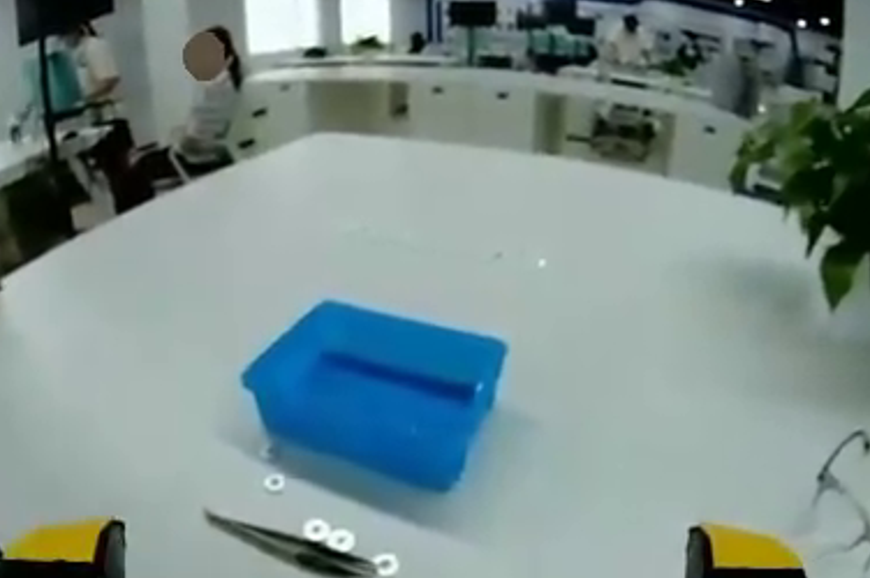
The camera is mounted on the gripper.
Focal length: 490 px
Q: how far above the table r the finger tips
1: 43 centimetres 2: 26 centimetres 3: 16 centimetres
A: 3
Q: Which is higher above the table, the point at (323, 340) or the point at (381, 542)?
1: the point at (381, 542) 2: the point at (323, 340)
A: 2
